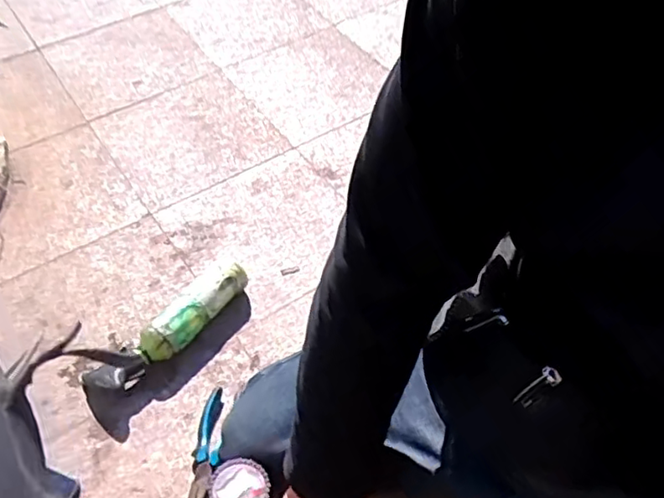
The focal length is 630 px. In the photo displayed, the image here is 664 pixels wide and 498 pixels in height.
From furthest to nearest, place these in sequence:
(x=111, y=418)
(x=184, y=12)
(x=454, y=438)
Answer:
(x=184, y=12) → (x=111, y=418) → (x=454, y=438)

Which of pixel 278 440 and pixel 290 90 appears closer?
pixel 278 440

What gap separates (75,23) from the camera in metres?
1.477

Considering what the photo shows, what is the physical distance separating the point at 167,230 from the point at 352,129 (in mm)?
444

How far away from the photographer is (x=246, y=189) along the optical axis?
1187 mm

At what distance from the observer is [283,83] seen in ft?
4.612

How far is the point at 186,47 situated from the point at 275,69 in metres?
0.225

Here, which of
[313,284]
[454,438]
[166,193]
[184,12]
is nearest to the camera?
[454,438]

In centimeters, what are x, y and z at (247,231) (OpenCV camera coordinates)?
(-14.8, -3.0, 110.9)

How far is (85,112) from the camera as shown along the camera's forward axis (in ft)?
4.194

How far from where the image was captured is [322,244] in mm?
1099

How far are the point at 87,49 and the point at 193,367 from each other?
0.848 metres

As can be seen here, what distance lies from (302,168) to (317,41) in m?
0.476

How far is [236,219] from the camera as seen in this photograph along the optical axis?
1.130 m

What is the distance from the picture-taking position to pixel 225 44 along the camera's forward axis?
5.024 feet

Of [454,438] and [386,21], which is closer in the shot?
[454,438]

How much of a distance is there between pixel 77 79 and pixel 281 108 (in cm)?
42.8

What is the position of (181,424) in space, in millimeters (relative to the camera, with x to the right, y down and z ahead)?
(-209, 244, 879)

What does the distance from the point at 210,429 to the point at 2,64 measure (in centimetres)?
85.2

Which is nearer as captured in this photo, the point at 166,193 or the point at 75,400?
the point at 75,400

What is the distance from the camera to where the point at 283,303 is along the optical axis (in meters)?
1.015

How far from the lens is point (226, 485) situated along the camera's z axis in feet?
2.275

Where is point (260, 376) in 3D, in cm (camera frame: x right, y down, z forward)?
(-9.0, 16.1, 79.4)
